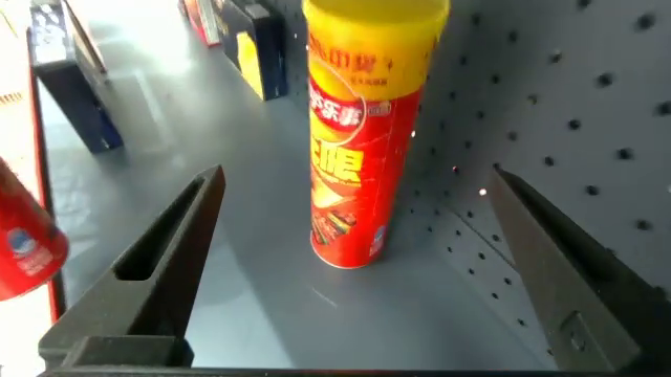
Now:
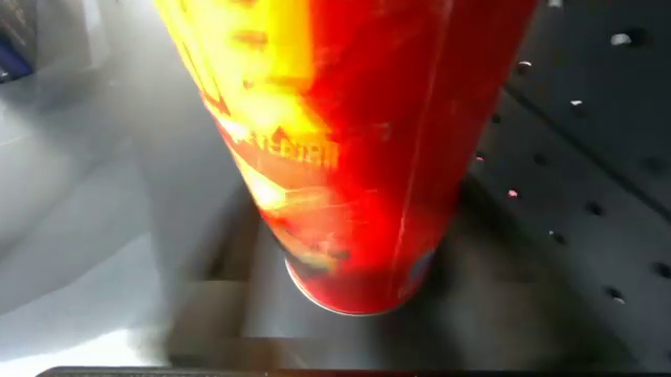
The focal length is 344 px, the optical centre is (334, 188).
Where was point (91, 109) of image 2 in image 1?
[160, 168]
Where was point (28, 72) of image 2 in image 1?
[118, 145]
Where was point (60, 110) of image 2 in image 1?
[138, 168]
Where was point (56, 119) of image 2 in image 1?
[137, 175]
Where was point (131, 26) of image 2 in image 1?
[177, 113]
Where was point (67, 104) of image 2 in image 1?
[142, 164]
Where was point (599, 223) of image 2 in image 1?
[441, 218]
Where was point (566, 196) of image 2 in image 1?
[429, 208]
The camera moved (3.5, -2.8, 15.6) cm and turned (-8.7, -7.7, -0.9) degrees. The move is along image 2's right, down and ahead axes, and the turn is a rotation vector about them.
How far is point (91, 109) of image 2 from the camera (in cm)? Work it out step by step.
Same point in image 1: (160, 168)
Lens distortion: small
With the camera's turn undone = (160, 168) rotated by (8.7, 7.7, 0.9) degrees = (213, 115)
Shift in x = 213 - 91 = 122 px
Pixels from centre = 213 - 334 = -121 px
Depth = (focal length × move right - pixels from centre × move ahead) / shift = (344 × 3.5 - (-121) × 15.6) / 122 = (1204 - (-1887.6)) / 122 = 3091.6 / 122 = 25.3 cm
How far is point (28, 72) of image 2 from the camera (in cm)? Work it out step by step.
Same point in image 1: (118, 145)
Lens distortion: small
With the camera's turn undone = (118, 145) rotated by (8.7, 7.7, 0.9) degrees = (174, 93)
Shift in x = 174 - 28 = 146 px
Pixels from centre = 174 - 334 = -160 px
Depth = (focal length × move right - pixels from centre × move ahead) / shift = (344 × 3.5 - (-160) × 15.6) / 146 = (1204 - (-2496)) / 146 = 3700 / 146 = 25.3 cm
